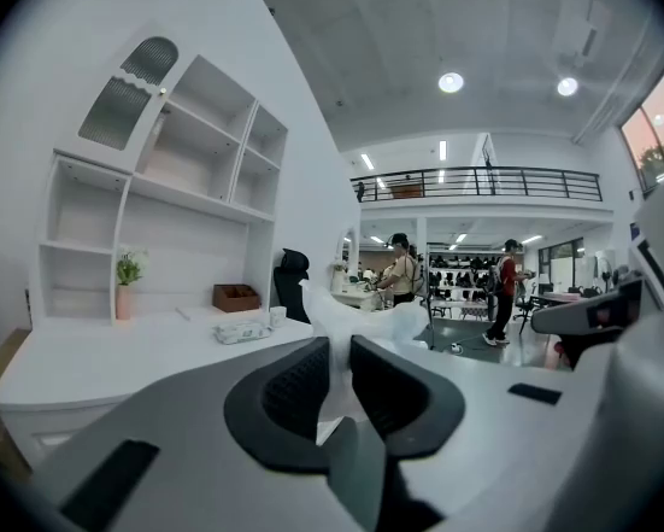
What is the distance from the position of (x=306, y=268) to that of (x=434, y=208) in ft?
12.359

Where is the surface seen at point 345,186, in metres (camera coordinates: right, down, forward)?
(0.171, -1.054, 2.259)

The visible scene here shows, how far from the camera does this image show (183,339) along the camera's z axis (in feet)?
1.562

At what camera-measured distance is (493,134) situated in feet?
9.955

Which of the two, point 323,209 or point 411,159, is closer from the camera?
point 323,209

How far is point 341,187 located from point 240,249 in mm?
1586

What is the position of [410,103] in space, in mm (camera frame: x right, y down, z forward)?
(2006, -4214, 3420)

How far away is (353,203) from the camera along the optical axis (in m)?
2.538

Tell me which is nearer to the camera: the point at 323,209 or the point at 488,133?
the point at 323,209

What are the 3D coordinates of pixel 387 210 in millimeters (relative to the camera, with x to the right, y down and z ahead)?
(1422, -1422, 4390)

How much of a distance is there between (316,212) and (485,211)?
157.79 inches

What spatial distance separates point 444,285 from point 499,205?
2.301 m

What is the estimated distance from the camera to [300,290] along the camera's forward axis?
1404mm

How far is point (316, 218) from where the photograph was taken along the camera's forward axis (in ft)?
5.572

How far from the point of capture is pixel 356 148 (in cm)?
453.5

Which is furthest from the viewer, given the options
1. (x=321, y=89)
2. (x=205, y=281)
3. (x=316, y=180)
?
(x=321, y=89)

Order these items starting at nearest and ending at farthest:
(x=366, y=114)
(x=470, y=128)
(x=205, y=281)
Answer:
(x=205, y=281), (x=470, y=128), (x=366, y=114)

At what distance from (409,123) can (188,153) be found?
199.56 inches

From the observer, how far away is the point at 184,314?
2.209ft

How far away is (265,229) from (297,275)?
1.686 feet

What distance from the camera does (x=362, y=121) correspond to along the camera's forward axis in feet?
13.410

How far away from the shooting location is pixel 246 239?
1.064m

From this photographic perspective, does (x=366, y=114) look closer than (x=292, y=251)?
No
